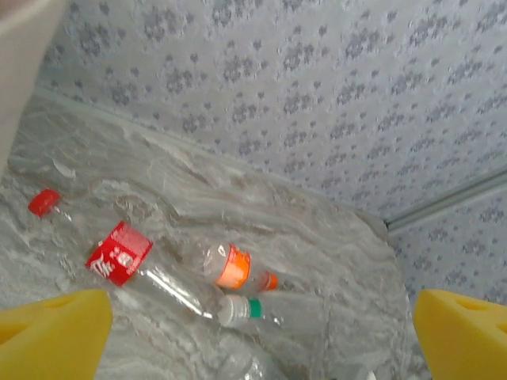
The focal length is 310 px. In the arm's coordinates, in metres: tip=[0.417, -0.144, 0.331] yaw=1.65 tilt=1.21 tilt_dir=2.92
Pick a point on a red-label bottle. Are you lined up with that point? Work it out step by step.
Red-label bottle: pixel (120, 253)
Going straight down, the gripper lands: below the image
Error right in the image ≈ 0.007 m
Error up in the image ≈ 0.116 m
Image right, in the arm's axes = (cos(yaw), sin(yaw)) = (cos(1.65), sin(1.65)) = (-0.079, 0.997)
Image up, in the arm's axes = (-sin(yaw), cos(yaw)) = (-0.997, -0.079)
Move = error right × image right + error up × image up = 0.007 × (-0.079, 0.997) + 0.116 × (-0.997, -0.079) = (-0.116, -0.002) m
Target = tip + move = (0.417, -0.144) + (-0.116, -0.002) = (0.301, -0.146) m
Length of the move = √((-0.116)² + (-0.002)²) = 0.116 m
Lined up (within 0.02 m)? 0.116 ≥ 0.02, so no
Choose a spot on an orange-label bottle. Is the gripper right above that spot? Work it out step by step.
Orange-label bottle: pixel (234, 267)
Going straight down, the gripper lands: below the image
Error right in the image ≈ 0.154 m
Error up in the image ≈ 0.143 m
Image right, in the arm's axes = (cos(yaw), sin(yaw)) = (cos(1.65), sin(1.65)) = (-0.079, 0.997)
Image up, in the arm's axes = (-sin(yaw), cos(yaw)) = (-0.997, -0.079)
Move = error right × image right + error up × image up = 0.154 × (-0.079, 0.997) + 0.143 × (-0.997, -0.079) = (-0.155, 0.142) m
Target = tip + move = (0.417, -0.144) + (-0.155, 0.142) = (0.262, -0.002) m
Length of the move = √((-0.155)² + 0.142²) = 0.210 m
Lined up (within 0.02 m)? 0.210 ≥ 0.02, so no
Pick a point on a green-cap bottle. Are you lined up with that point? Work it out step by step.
Green-cap bottle: pixel (251, 307)
Going straight down, the gripper lands: below the image
Error right in the image ≈ 0.189 m
Error up in the image ≈ 0.099 m
Image right, in the arm's axes = (cos(yaw), sin(yaw)) = (cos(1.65), sin(1.65)) = (-0.079, 0.997)
Image up, in the arm's axes = (-sin(yaw), cos(yaw)) = (-0.997, -0.079)
Move = error right × image right + error up × image up = 0.189 × (-0.079, 0.997) + 0.099 × (-0.997, -0.079) = (-0.114, 0.181) m
Target = tip + move = (0.417, -0.144) + (-0.114, 0.181) = (0.303, 0.037) m
Length of the move = √((-0.114)² + 0.181²) = 0.214 m
Lined up (within 0.02 m)? 0.214 ≥ 0.02, so no
